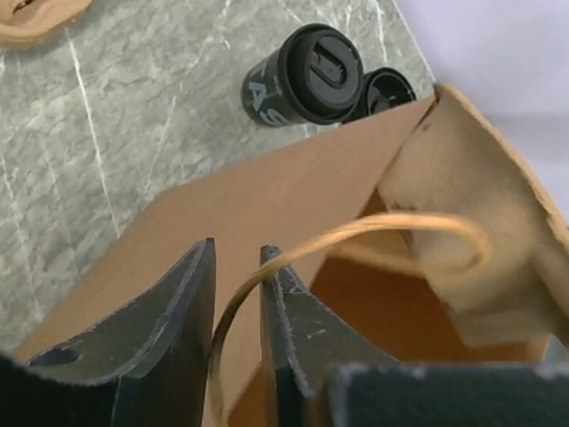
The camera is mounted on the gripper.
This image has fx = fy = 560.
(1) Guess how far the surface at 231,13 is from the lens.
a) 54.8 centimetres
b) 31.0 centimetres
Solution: a
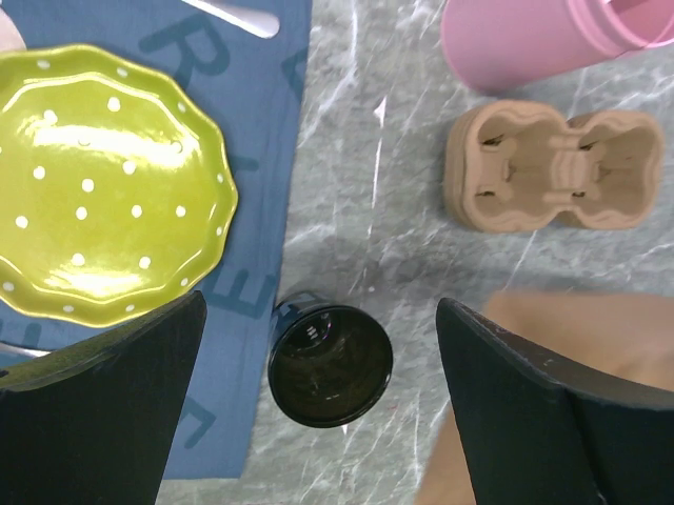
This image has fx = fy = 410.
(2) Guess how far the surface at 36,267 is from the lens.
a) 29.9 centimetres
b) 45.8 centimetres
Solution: a
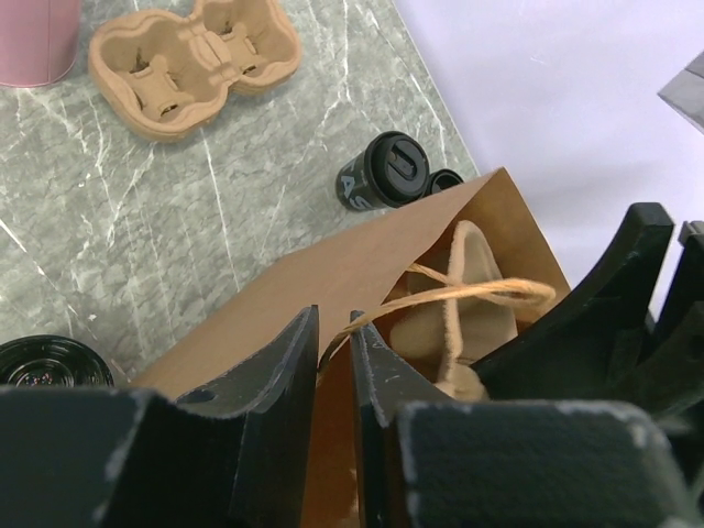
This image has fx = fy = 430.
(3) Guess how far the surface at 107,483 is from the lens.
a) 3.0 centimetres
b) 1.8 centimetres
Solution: a
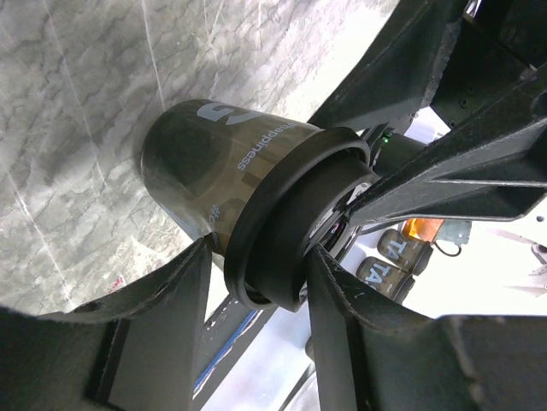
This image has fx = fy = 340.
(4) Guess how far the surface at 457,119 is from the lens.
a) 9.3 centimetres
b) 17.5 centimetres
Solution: b
